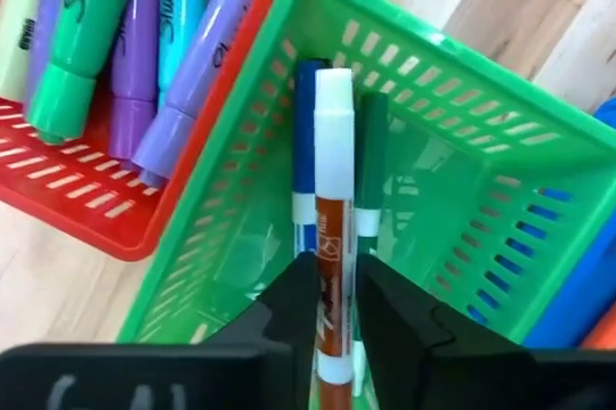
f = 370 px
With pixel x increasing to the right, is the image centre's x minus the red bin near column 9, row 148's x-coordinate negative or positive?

Positive.

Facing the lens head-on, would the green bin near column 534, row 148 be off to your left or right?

Left.

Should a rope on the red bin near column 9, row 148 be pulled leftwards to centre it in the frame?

No.

